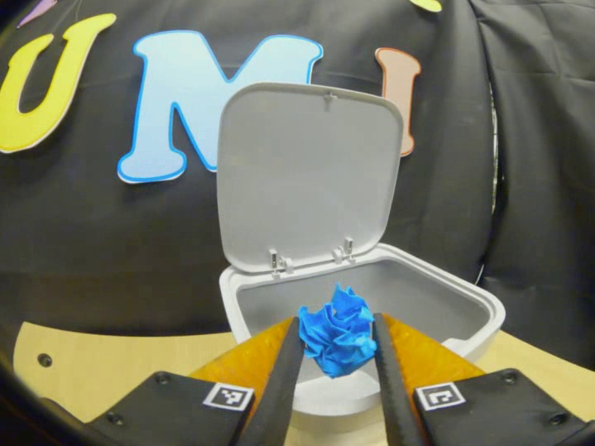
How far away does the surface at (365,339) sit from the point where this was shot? Close to 4.4 inches.
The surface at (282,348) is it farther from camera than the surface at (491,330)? no
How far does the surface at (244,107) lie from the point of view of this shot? Roughly 8.1 inches from the viewpoint.
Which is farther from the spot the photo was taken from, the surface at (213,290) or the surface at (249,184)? The surface at (213,290) is further.
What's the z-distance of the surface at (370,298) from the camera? Looks like 13.4 inches.
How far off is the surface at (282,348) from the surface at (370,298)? About 10.3 inches.
